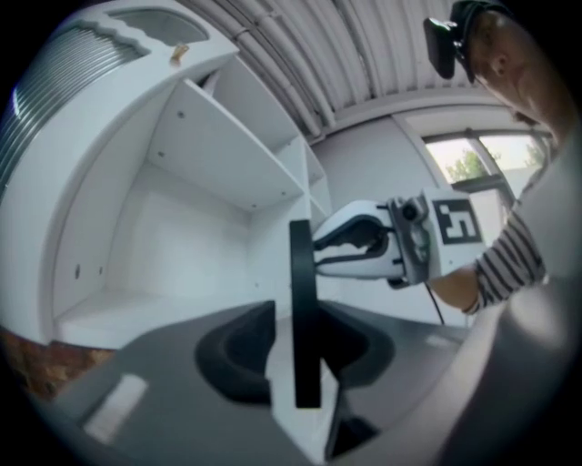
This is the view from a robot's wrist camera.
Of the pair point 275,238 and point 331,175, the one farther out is point 331,175.
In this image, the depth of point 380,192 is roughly 87.0 cm.
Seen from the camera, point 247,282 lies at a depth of 43.7 cm.
